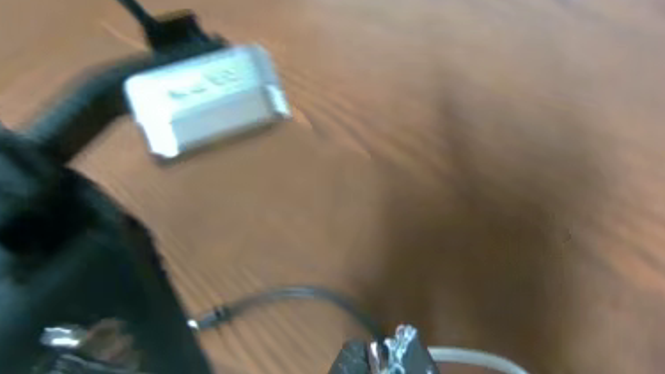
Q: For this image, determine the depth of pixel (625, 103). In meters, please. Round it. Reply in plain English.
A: The depth of pixel (625, 103) is 0.41 meters.
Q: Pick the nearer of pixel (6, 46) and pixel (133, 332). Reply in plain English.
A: Of the two, pixel (6, 46) and pixel (133, 332), the one nearest the camera is pixel (133, 332).
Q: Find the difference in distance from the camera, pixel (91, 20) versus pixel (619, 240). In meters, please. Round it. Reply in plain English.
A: The distance from the camera to pixel (91, 20) exceeds that to pixel (619, 240) by 0.52 meters.
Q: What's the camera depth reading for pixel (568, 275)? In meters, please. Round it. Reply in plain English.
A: Seen from the camera, pixel (568, 275) lies at a depth of 0.34 meters.
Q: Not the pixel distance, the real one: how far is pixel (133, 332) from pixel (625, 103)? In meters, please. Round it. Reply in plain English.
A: From pixel (133, 332) to pixel (625, 103) it is 0.39 meters.
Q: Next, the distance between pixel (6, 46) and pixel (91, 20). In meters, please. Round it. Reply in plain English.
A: As the crow flies, pixel (6, 46) to pixel (91, 20) is 0.12 meters.
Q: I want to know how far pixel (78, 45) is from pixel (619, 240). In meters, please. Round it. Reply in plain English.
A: Between pixel (78, 45) and pixel (619, 240), the distance is 0.76 meters.
